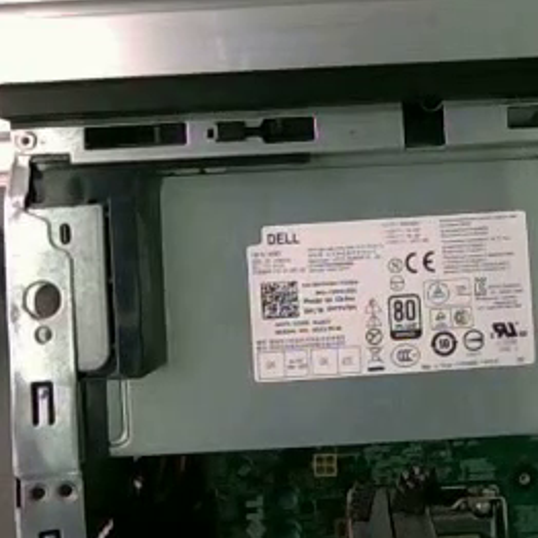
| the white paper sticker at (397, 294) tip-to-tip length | 77mm |
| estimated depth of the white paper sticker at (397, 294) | 223mm |
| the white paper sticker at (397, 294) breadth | 41mm |
